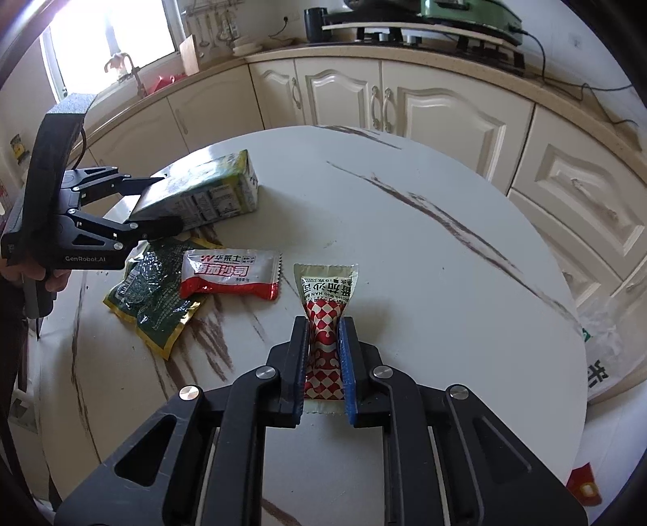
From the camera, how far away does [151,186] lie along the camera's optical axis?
0.198 metres

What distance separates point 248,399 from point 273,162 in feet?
0.854

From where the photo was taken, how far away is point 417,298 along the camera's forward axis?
146 mm

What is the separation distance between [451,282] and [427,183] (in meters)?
0.109

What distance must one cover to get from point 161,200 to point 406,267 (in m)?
0.202

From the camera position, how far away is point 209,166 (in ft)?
0.649

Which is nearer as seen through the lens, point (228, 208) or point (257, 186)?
point (228, 208)

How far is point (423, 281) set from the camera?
0.500ft

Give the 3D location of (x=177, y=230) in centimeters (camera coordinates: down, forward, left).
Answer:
(-2.6, 19.8, 12.9)

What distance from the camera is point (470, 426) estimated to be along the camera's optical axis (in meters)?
0.046

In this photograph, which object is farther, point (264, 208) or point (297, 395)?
point (264, 208)

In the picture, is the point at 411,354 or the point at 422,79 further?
the point at 422,79

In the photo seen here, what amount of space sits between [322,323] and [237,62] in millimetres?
1382

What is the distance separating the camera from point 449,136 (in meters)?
0.522

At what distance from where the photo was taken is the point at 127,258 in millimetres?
200

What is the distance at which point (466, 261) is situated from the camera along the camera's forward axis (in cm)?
15.6

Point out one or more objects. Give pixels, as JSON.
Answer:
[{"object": "red-and-white checked sauce packet", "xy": [325, 297]}, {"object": "white plastic bag", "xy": [607, 356]}]

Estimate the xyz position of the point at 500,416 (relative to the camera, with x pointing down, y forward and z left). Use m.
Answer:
(0.087, 0.090, -0.100)
